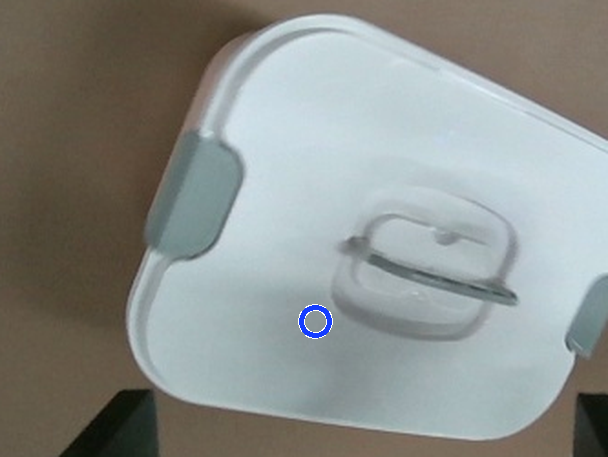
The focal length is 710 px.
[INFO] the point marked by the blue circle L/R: left
